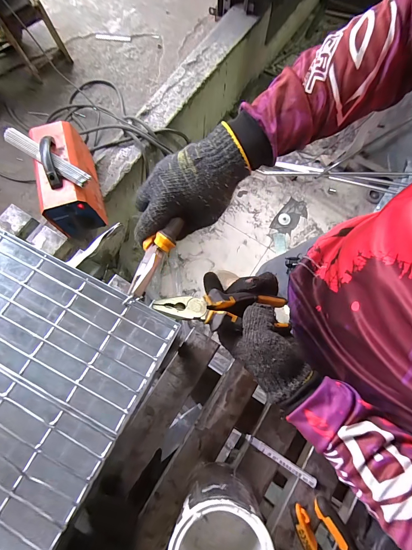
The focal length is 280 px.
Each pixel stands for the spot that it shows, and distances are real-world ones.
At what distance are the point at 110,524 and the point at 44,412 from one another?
19.6cm

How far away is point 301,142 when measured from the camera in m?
0.314

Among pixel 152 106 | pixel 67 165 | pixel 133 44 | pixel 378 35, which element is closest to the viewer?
pixel 378 35

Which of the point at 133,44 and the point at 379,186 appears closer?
the point at 379,186

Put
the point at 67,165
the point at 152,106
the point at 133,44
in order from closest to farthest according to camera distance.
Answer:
1. the point at 67,165
2. the point at 152,106
3. the point at 133,44

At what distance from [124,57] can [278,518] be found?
1777 mm

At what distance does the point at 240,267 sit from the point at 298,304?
0.949m

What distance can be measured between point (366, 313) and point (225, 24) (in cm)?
156.1

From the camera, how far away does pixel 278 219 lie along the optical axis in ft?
4.704

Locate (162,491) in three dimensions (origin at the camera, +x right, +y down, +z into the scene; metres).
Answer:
(-0.057, 0.286, 0.366)

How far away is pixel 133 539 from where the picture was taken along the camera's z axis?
0.343 m

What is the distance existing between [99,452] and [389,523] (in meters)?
0.279

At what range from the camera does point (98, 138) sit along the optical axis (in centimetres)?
118.0

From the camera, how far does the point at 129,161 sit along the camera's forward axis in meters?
1.063

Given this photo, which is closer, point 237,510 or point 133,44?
point 237,510

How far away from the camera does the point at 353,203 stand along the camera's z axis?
4.733 feet

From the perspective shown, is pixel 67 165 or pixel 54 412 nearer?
pixel 54 412

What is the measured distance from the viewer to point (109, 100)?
128.6cm

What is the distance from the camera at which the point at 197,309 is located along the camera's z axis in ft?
1.053

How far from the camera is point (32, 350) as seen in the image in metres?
0.274

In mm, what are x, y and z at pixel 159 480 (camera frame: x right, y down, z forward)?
(-62, 273, 368)

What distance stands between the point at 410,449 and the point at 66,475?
33.3 cm

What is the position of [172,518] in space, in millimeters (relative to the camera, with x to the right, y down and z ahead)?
(-44, 318, 362)
